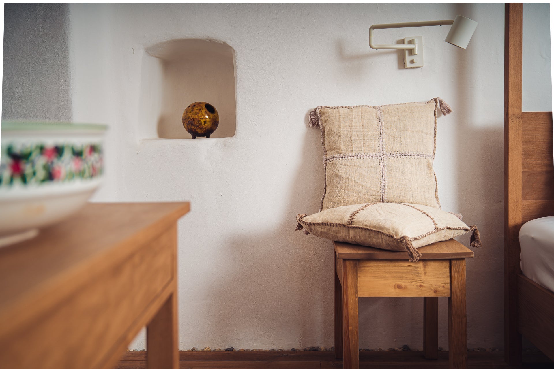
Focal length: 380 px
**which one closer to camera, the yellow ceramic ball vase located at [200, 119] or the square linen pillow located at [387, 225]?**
square linen pillow

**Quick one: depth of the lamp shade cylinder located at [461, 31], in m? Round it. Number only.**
1.3

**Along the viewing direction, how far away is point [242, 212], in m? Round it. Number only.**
1.5

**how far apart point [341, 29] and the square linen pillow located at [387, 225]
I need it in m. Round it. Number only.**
0.8

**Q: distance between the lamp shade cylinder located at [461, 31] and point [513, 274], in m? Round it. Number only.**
0.9

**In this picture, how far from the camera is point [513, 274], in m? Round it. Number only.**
1.3

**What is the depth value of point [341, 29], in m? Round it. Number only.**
1.5

